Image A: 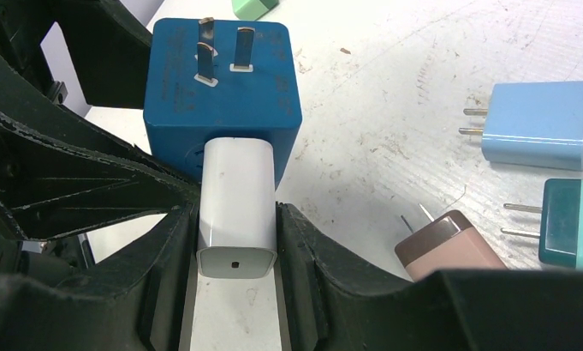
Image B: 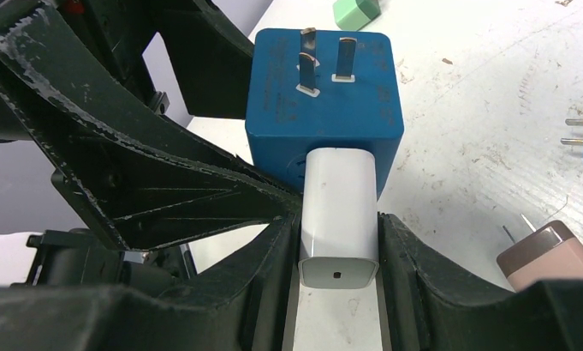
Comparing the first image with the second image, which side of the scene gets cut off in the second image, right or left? right
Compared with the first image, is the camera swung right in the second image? no
